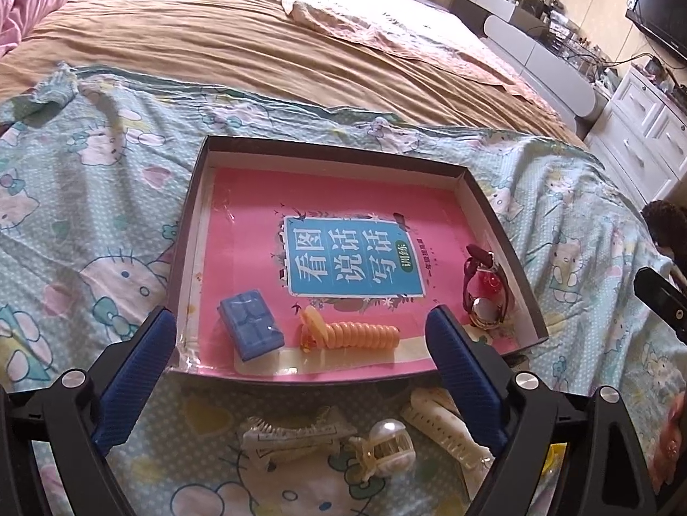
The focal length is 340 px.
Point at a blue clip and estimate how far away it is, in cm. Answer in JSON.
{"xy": [251, 325], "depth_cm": 20.8}
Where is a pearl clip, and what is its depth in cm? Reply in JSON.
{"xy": [387, 445], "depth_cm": 16.0}
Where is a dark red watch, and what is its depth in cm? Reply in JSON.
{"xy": [485, 287], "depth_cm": 28.8}
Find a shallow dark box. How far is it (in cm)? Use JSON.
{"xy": [444, 225], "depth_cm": 34.5}
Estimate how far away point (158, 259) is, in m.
0.252
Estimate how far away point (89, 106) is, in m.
0.383
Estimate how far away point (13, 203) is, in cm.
25.3
